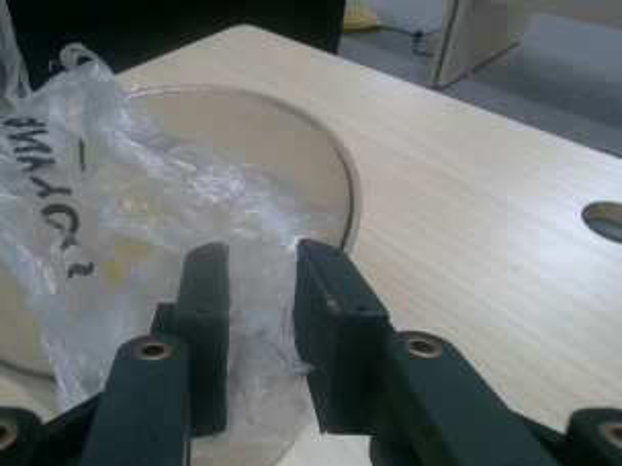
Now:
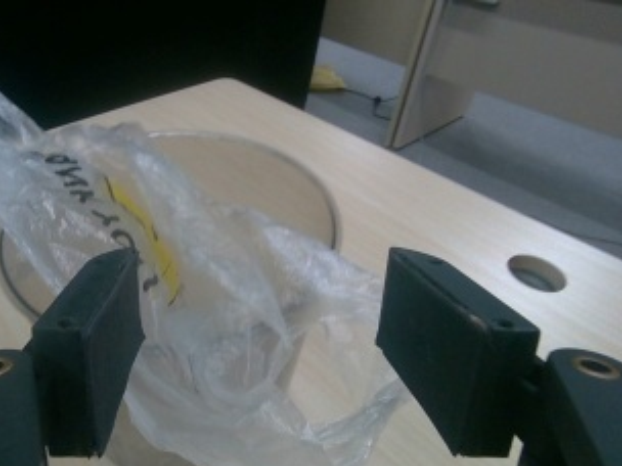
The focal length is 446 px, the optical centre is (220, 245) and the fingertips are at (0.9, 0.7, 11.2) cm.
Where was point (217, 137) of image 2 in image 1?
[209, 90]
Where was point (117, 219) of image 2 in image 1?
[68, 191]
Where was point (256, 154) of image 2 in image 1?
[257, 106]
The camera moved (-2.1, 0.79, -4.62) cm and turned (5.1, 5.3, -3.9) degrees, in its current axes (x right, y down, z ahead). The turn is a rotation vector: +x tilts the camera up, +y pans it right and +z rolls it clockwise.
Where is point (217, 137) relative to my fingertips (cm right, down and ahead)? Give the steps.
Same point in image 1: (209, 90)
Lens distortion: small
Corrected for the turn = (209, 90) rotated by (-5.1, -5.3, 3.9) degrees = (177, 131)
Parallax in x = 177 - 217 = -40 px
Pixels from centre = 177 - 220 = -43 px
Depth = (focal length * move right - pixels from centre * move ahead) / parallax = (446 * (-2.1) - (-43) * (-4.62)) / (-40) = (-936.6 - 198.66) / (-40) = -1135.26 / (-40) = 28.4 cm
Right of the camera = (x - centre x) * depth / focal length = (217 - 220) * 28.4 / 446 = -0.2 cm
Down from the camera = (y - centre y) * depth / focal length = (137 - 245) * 28.4 / 446 = -6.9 cm
From the fingertips = (right, down, depth) - fingertips = (-0.2, -6.9, 28.4) - (0.9, 0.7, 11.2) = (-1.1, -7.6, 17.2) cm
Between the fingers? no
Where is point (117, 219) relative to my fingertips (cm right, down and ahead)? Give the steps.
Same point in image 1: (68, 191)
Lens distortion: small
Corrected for the turn = (68, 191) rotated by (-5.1, -5.3, 3.9) degrees = (25, 218)
Parallax in x = 25 - 117 = -92 px
Pixels from centre = 25 - 220 = -195 px
Depth = (focal length * move right - pixels from centre * move ahead) / parallax = (446 * (-2.1) - (-195) * (-4.62)) / (-92) = (-936.6 - 900.9) / (-92) = -1837.5 / (-92) = 20.0 cm
Right of the camera = (x - centre x) * depth / focal length = (117 - 220) * 20.0 / 446 = -4.6 cm
Down from the camera = (y - centre y) * depth / focal length = (219 - 245) * 20.0 / 446 = -1.2 cm
From the fingertips = (right, down, depth) - fingertips = (-4.6, -1.2, 20.0) - (0.9, 0.7, 11.2) = (-5.5, -1.9, 8.8) cm
Between the fingers? no
